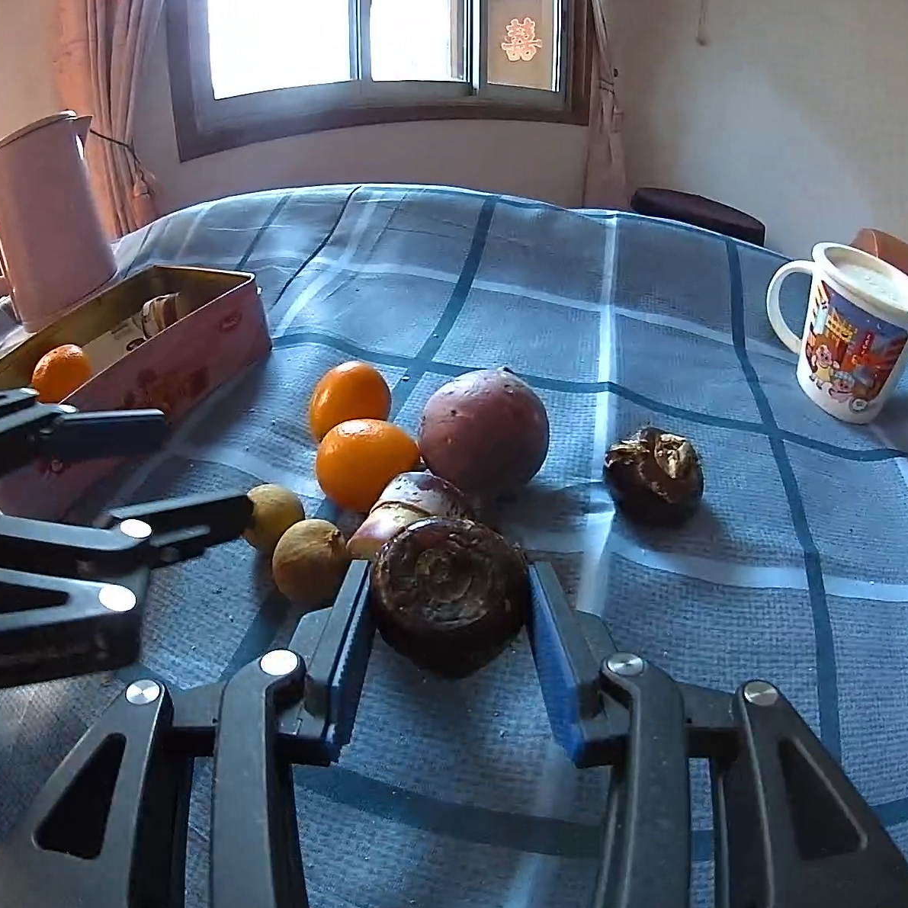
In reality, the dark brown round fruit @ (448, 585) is 0.037 m wide.
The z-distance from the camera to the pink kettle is 0.336 m.
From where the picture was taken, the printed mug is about 0.209 m away.
